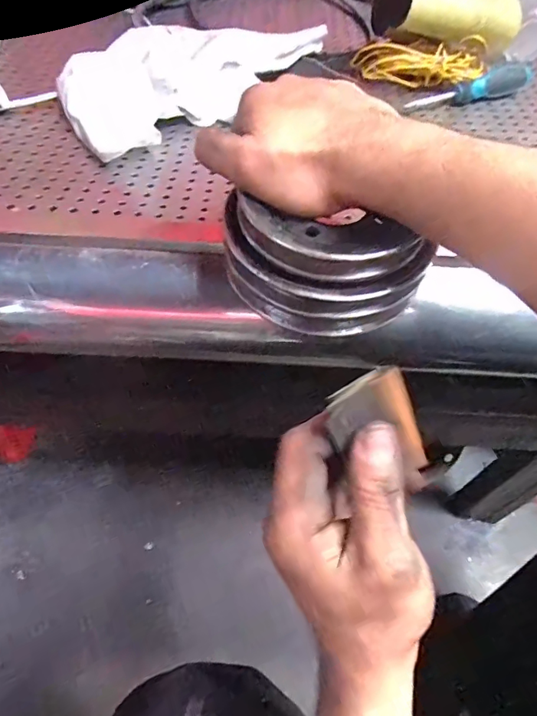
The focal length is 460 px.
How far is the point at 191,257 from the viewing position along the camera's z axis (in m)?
0.326

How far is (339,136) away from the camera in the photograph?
23.5 centimetres

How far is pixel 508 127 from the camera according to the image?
1.582 feet

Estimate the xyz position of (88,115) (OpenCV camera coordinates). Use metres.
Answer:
(-0.165, -0.223, 0.419)

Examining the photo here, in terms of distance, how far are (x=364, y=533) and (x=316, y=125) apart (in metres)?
0.205

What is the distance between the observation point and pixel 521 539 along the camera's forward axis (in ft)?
2.741

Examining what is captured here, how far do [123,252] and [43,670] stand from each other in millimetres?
717

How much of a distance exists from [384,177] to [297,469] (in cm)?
14.8

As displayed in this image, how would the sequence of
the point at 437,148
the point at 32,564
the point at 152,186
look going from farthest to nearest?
the point at 32,564 > the point at 152,186 > the point at 437,148

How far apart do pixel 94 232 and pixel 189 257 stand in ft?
0.229

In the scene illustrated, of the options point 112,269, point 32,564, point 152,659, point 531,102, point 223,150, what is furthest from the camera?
point 32,564

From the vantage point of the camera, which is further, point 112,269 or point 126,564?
point 126,564

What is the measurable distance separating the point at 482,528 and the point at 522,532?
0.238 ft

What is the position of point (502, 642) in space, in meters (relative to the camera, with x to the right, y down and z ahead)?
(0.306, 0.372, 0.595)

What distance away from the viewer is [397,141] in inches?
8.84

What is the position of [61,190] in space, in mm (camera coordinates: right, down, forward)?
(-168, -136, 369)

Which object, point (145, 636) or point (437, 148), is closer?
point (437, 148)

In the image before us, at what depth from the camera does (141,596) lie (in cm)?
77.3

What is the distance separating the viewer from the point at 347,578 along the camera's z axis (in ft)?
0.634

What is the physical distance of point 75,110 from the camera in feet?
1.386

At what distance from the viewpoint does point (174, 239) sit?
33.3 cm

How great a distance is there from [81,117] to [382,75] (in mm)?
336

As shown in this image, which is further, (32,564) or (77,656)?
(32,564)
